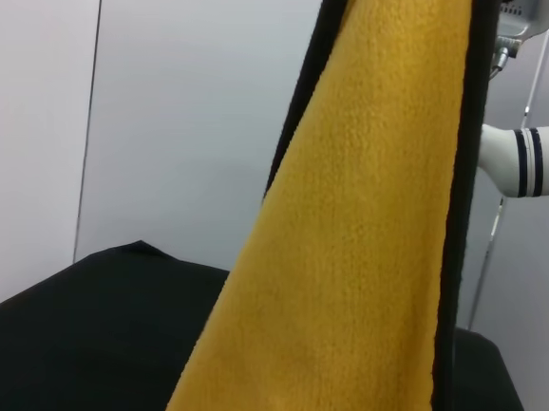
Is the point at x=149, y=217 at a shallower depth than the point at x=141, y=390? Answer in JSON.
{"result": false}
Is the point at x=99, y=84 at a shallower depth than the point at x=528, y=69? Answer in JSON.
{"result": true}
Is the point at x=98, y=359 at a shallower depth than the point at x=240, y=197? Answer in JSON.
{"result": true}
